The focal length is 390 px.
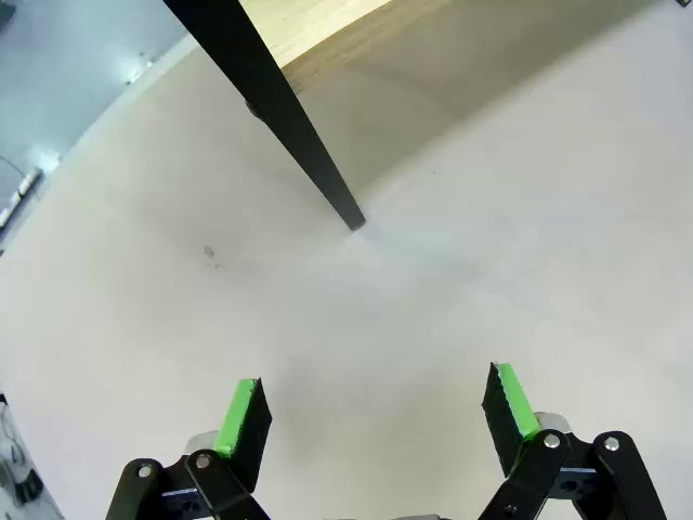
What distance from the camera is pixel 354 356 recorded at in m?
0.23

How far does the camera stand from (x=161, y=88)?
0.28 metres

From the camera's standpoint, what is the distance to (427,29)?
25.4cm

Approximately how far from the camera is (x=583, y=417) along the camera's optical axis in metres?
0.21

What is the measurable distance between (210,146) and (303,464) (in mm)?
231

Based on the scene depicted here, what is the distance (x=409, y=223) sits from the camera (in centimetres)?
24.0

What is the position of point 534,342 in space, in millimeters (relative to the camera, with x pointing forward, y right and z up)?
(219, 115, -47)

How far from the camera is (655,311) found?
206mm

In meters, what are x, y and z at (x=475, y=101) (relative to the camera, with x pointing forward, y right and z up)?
(0.242, 0.088, 0.112)

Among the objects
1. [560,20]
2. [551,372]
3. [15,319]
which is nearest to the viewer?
[551,372]

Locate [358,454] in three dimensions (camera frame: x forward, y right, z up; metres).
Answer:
(0.228, 0.007, -0.118)

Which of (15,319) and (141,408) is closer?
(141,408)

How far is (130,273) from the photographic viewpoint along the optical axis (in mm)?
268

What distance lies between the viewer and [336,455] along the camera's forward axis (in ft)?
0.75

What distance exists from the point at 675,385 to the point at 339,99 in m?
0.32

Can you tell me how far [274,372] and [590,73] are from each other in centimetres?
31.4

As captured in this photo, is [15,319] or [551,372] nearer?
[551,372]

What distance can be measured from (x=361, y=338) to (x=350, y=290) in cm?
3.0

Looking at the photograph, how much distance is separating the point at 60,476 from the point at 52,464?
0.01m

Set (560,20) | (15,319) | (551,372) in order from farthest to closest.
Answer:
(15,319), (560,20), (551,372)

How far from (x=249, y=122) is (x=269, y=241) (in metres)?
0.09

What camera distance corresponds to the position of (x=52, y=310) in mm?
279
